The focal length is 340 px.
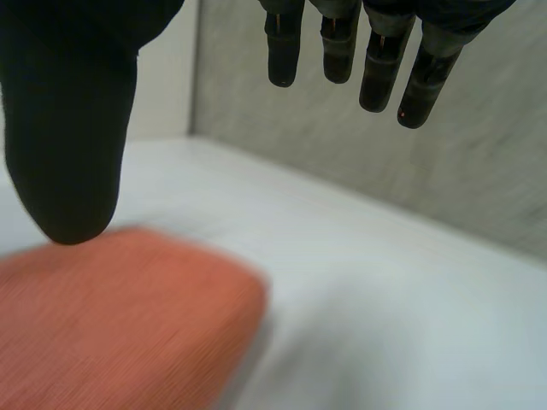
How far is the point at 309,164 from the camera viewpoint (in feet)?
2.392

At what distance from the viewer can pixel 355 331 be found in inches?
12.49

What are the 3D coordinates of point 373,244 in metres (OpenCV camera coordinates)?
(0.149, 0.061, 0.487)

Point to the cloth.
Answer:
(120, 325)

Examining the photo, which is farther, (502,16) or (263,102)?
(263,102)

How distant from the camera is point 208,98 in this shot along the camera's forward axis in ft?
2.854

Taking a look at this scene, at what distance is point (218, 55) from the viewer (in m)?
0.818

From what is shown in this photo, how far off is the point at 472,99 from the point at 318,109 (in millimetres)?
275

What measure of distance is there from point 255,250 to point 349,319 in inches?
5.60

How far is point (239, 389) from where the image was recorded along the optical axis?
0.249 meters

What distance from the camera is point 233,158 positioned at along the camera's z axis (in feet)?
2.530

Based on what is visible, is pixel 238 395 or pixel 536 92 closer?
pixel 238 395

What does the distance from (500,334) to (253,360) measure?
0.263m

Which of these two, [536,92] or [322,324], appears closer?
[322,324]

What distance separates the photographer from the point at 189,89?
0.870 metres

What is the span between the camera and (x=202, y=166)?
68.6 cm

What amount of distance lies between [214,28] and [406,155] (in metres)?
0.544

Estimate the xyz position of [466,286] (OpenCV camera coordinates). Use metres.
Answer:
(0.246, 0.106, 0.420)
